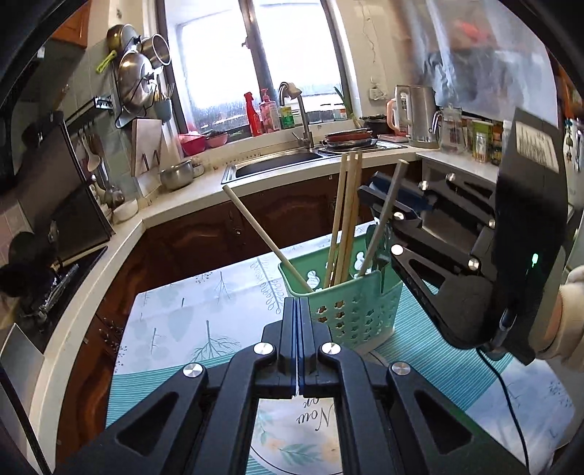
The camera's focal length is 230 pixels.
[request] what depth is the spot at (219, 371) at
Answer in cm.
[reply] 7.2 centimetres from the camera.
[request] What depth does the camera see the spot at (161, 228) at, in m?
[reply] It's roughly 0.726 metres from the lens.
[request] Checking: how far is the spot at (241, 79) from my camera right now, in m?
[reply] I'd estimate 1.395 metres.
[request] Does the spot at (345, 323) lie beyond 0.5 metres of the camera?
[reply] no
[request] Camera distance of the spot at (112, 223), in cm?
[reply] Roughly 89.4 centimetres from the viewpoint.
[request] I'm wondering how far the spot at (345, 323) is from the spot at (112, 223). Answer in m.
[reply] About 1.204 metres, straight-line.
